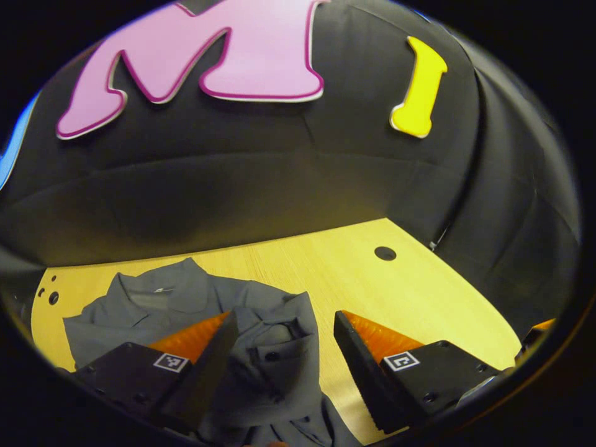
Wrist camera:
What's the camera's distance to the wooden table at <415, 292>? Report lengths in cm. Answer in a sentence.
The camera is separated from the wooden table at <415, 292> by 33.3 cm.
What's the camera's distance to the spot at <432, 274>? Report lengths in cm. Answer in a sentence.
The camera is separated from the spot at <432, 274> by 39.1 cm.
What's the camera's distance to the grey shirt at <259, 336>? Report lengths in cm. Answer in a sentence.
The camera is separated from the grey shirt at <259, 336> by 21.3 cm.
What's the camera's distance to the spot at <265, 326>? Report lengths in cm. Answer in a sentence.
The camera is separated from the spot at <265, 326> by 22.5 cm.
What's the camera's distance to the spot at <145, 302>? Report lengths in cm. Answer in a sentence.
The camera is separated from the spot at <145, 302> by 23.1 cm.
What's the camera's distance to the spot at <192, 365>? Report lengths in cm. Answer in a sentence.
The camera is separated from the spot at <192, 365> by 5.9 cm.
